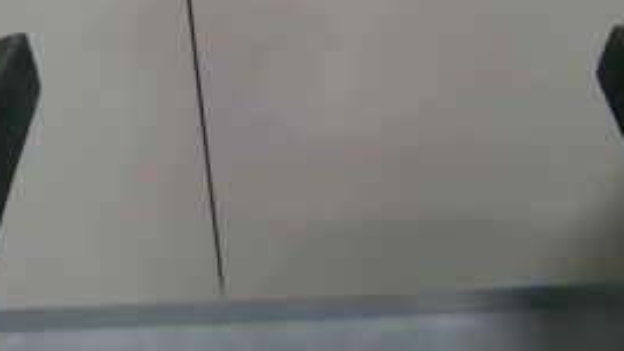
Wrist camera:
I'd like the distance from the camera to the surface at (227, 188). 63.6 centimeters
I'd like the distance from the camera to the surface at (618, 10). 53.6 centimeters
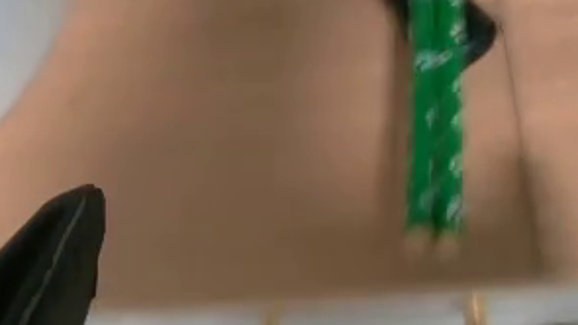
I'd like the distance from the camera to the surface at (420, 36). 20.3 centimeters
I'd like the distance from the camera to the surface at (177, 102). 21.4 centimeters
